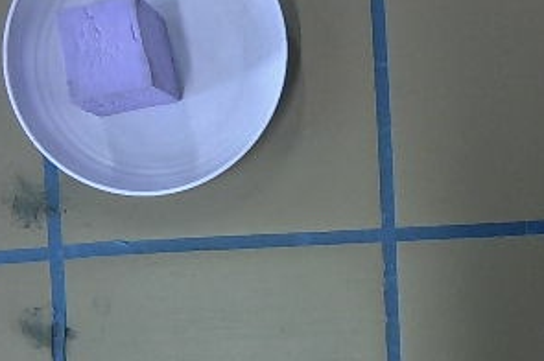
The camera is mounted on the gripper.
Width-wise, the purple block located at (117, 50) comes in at 7.4 cm.
